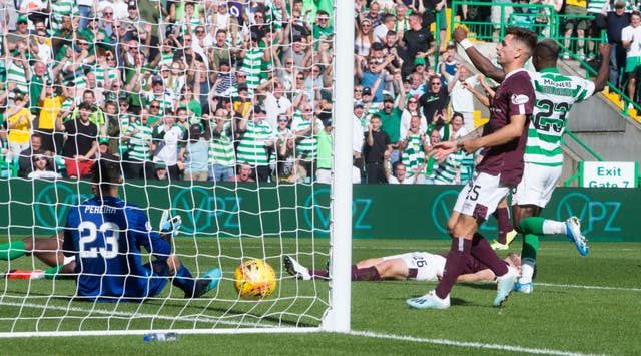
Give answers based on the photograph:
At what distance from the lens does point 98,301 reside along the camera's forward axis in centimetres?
1677

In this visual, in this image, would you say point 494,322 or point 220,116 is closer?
point 494,322

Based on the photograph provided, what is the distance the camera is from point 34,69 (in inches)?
913

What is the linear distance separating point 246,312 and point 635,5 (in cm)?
3497

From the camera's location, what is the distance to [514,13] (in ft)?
156

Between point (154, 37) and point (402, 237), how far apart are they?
14.5m

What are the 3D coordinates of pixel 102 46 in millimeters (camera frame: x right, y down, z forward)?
(-2155, -1298, 22375)

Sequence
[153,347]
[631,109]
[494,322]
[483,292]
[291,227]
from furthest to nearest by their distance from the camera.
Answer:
[631,109], [291,227], [483,292], [494,322], [153,347]

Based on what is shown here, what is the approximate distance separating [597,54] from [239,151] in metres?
21.8

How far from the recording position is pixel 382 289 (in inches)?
754

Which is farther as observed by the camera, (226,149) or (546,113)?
(226,149)

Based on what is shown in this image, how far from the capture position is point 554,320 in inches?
598

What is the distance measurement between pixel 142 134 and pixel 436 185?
11.5 meters

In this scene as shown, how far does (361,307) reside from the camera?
16.2 m

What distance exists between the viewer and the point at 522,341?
13055 mm

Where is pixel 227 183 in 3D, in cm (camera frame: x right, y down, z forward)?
(-141, 8, 3444)

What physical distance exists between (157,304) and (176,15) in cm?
987

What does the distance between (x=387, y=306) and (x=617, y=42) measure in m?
30.4

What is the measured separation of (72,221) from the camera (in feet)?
55.9

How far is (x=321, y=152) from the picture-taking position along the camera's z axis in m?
28.2

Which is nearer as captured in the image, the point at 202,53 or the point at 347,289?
the point at 347,289

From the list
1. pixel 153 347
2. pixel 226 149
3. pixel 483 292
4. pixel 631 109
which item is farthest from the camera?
pixel 631 109

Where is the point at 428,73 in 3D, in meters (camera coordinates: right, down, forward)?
(1.99, -1.92, 41.75)
